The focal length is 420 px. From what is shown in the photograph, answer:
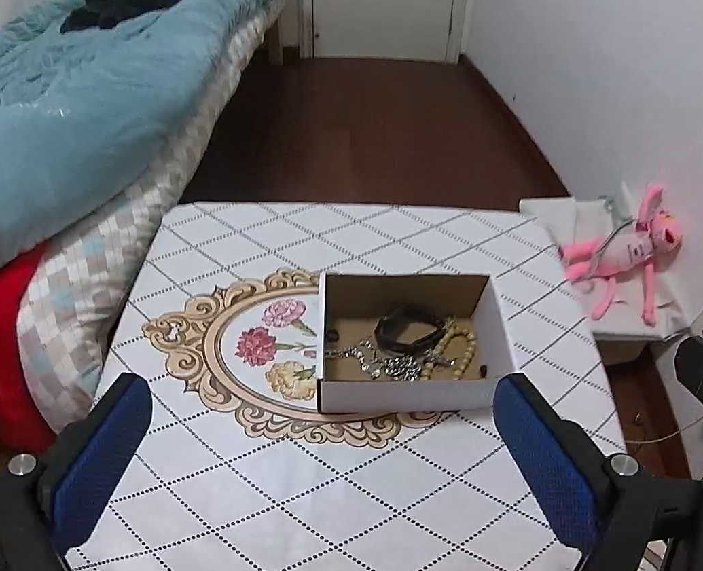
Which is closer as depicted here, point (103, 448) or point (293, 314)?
point (103, 448)

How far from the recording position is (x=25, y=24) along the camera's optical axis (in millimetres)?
1095

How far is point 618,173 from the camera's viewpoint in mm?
955

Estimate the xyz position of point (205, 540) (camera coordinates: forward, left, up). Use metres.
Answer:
(0.294, 0.119, -0.223)

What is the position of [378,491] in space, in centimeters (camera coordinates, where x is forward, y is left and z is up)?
(33.8, -2.7, -18.3)

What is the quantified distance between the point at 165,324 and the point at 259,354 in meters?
0.117

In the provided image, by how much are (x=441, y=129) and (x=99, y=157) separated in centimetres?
144.0

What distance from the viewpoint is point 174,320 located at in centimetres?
44.0

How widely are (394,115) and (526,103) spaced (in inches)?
22.49

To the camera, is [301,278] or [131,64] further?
[131,64]

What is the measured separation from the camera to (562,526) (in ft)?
0.234

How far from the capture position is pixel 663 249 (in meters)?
0.736

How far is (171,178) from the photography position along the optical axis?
63.0cm

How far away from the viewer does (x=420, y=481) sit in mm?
346

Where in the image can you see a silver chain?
(385, 364)

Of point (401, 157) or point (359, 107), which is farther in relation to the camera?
point (359, 107)

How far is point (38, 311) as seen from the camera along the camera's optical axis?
1.269 ft

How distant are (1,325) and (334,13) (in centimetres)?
219.1

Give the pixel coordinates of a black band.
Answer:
(409, 326)
